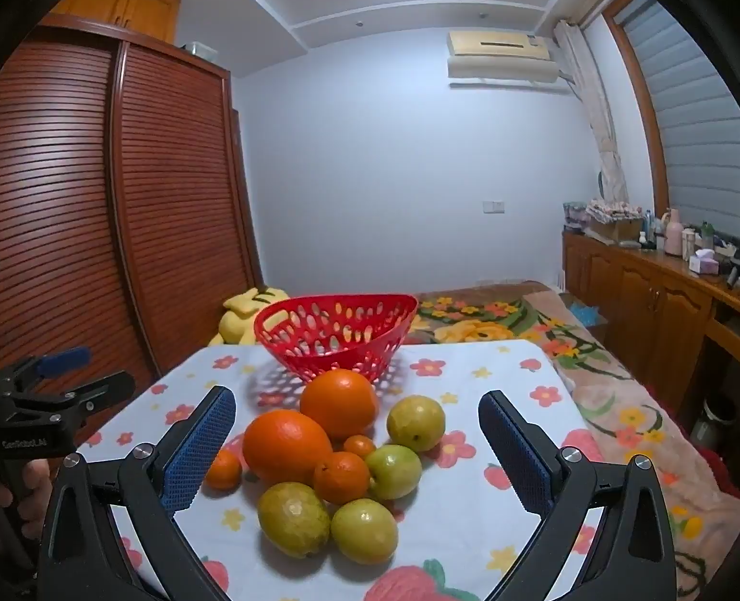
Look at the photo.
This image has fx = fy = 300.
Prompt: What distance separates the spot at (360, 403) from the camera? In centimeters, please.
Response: 28.7 centimeters from the camera.

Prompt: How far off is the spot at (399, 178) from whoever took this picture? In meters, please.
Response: Maybe 2.082 meters.

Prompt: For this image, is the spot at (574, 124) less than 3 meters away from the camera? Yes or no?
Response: yes

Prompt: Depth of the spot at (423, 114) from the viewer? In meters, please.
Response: It's about 1.876 meters away.

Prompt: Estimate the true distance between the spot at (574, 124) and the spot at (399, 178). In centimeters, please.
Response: They're about 158.0 centimeters apart.

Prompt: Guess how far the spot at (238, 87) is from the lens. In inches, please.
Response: 78.2 inches or so.

